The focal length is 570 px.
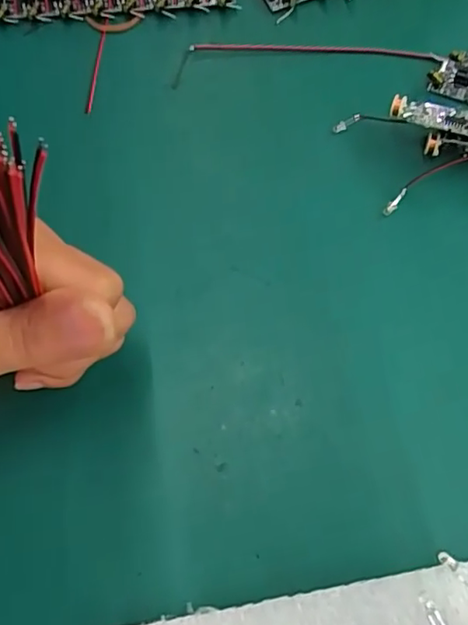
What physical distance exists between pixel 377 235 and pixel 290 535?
118 millimetres

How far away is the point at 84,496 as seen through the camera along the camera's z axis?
0.200 metres

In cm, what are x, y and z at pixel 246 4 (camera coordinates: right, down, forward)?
(0.6, -15.6, 27.6)

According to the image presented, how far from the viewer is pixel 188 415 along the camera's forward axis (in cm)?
20.6

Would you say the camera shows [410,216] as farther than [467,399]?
Yes

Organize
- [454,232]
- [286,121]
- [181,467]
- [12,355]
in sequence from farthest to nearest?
[286,121] > [454,232] > [181,467] > [12,355]

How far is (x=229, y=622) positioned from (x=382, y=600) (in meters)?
0.046

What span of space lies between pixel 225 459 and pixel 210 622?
48 millimetres

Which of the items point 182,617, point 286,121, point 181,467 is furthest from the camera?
point 286,121

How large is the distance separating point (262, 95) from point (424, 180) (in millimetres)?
85

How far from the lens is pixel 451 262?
225 millimetres

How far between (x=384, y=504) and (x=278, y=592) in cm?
4.4

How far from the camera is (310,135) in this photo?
0.813 ft

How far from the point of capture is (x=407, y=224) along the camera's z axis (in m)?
0.229

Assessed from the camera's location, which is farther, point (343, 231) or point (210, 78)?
point (210, 78)

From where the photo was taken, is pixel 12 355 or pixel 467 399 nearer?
pixel 12 355

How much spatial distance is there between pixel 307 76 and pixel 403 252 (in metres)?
0.099

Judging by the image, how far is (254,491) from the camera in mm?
197

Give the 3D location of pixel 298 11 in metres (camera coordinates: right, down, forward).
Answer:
(0.032, -0.151, 0.272)

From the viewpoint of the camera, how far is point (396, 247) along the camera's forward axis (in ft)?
0.748

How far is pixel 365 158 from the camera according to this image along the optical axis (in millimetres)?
238

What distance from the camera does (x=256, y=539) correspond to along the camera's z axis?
190 mm

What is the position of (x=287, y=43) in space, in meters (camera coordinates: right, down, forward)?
(0.026, -0.131, 0.267)
